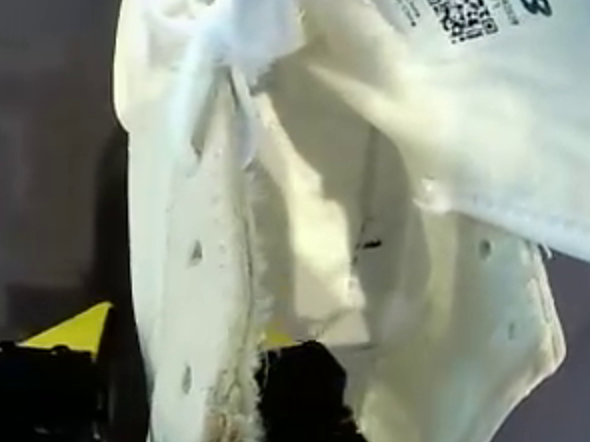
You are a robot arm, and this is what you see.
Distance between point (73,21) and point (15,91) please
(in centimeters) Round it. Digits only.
4
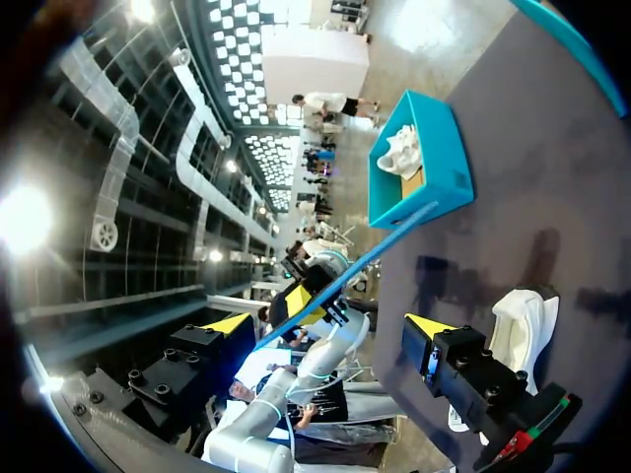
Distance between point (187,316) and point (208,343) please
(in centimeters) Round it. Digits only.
655
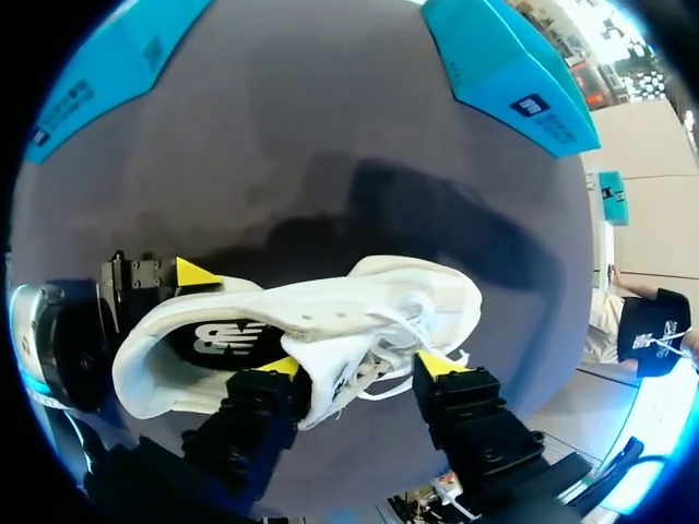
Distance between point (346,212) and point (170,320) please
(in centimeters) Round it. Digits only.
17
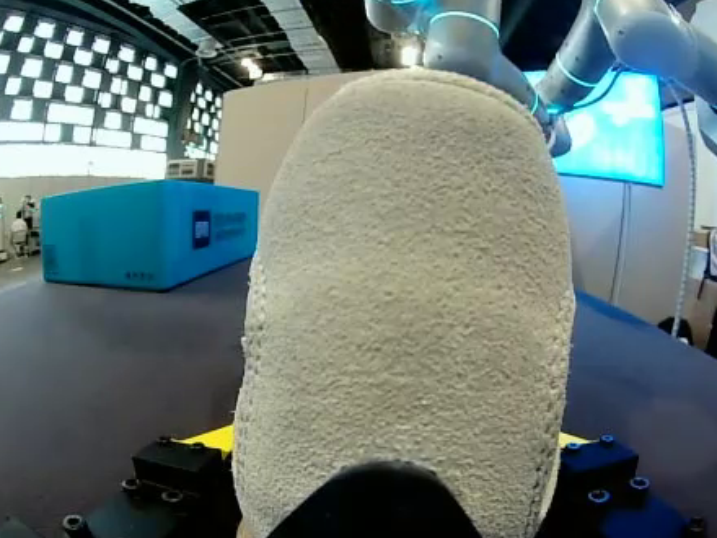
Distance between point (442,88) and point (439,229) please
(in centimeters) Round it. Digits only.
3
